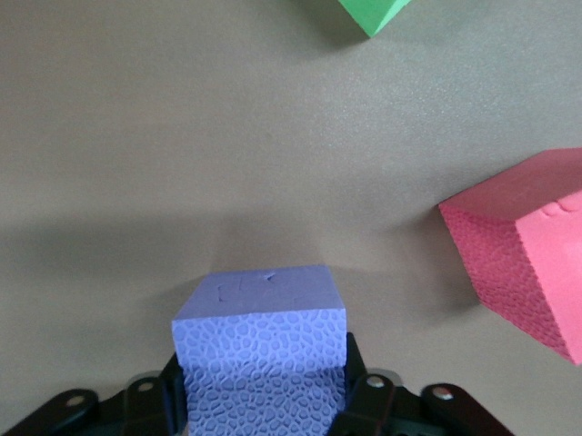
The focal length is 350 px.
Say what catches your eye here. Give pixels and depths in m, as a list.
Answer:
- purple block (261,350): 0.120 m

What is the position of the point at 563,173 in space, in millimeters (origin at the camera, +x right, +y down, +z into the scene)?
(107, -18, 138)

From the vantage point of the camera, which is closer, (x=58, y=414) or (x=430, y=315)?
(x=58, y=414)

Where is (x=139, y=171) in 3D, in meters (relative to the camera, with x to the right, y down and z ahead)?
(-0.075, -0.024, 0.170)

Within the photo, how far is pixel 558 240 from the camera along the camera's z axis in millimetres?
119

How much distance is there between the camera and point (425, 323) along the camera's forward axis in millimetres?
184

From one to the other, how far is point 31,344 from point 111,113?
0.13 metres

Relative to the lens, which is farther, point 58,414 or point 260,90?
point 260,90

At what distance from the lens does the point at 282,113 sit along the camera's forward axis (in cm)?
16.8

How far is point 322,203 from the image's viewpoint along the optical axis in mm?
175

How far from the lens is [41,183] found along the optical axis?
0.17 meters

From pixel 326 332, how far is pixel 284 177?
8.1cm

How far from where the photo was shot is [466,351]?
0.614 feet

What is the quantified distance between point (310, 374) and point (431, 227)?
3.86 inches

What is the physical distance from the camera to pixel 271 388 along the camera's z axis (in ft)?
0.40

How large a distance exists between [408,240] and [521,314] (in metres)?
0.06

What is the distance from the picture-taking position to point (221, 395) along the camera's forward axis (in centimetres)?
12.2
